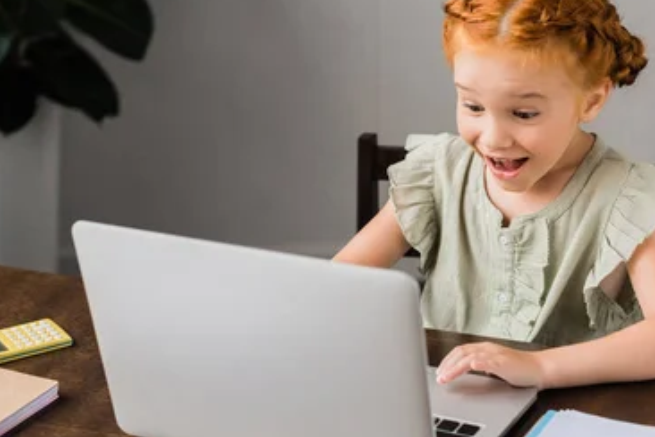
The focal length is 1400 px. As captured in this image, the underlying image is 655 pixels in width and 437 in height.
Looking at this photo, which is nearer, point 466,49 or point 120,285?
point 120,285

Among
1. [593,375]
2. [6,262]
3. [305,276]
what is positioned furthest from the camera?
[6,262]

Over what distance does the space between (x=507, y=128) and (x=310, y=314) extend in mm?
405

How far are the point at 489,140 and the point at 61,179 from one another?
237 centimetres

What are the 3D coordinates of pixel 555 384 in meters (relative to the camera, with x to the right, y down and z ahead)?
(0.22, 0.16, 1.34)

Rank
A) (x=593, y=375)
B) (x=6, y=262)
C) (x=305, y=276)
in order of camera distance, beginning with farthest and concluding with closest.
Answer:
(x=6, y=262) → (x=593, y=375) → (x=305, y=276)

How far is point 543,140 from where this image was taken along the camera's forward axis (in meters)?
1.42

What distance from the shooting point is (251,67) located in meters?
3.48

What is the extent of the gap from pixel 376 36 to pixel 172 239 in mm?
2363

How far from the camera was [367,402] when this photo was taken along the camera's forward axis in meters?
1.11

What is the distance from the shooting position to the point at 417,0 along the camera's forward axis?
3.39 m

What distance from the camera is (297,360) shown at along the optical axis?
1120 mm

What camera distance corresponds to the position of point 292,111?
3.51 metres

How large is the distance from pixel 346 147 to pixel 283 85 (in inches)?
8.8

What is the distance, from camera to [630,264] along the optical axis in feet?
4.88

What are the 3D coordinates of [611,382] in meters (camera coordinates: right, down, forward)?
(0.27, 0.16, 1.36)

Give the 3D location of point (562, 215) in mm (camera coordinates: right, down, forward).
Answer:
(262, -3, 1565)

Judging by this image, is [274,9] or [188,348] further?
[274,9]

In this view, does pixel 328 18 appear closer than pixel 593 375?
No

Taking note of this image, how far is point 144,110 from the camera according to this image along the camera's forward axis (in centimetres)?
355

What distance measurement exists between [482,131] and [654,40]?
6.77ft

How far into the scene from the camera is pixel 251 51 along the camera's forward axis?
3473 mm

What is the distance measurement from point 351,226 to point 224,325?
248 centimetres
